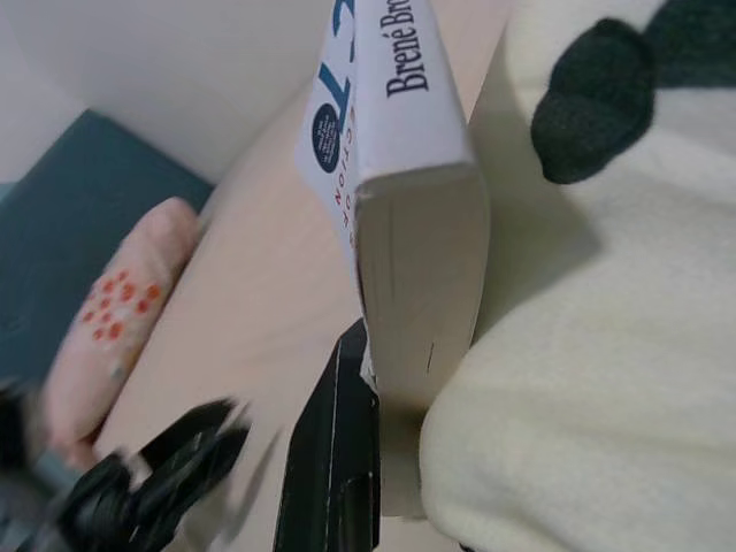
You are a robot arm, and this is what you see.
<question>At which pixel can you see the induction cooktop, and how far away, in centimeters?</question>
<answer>Not in this picture.</answer>
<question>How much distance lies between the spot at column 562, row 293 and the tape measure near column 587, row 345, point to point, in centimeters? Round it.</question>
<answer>Tape measure not found.</answer>
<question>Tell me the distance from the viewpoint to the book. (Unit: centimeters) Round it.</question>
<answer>Approx. 5 cm.</answer>
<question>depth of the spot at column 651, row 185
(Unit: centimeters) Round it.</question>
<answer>Approx. 6 cm.</answer>
